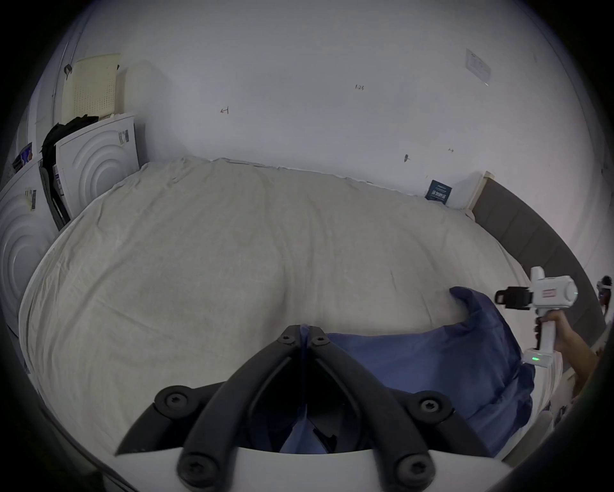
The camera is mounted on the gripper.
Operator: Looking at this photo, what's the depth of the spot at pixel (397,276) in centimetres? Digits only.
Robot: 35.6
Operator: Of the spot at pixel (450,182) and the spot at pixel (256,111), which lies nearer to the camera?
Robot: spot at pixel (256,111)
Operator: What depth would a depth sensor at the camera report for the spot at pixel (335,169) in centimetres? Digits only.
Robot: 89.1
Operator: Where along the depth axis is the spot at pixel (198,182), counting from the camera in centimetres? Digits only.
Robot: 54.4
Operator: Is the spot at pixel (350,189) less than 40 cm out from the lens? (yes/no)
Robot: no
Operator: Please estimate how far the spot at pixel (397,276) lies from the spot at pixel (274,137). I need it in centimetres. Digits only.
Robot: 83.4
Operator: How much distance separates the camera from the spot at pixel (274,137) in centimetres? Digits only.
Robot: 79.9
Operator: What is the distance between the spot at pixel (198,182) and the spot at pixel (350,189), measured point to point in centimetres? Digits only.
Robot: 58.5
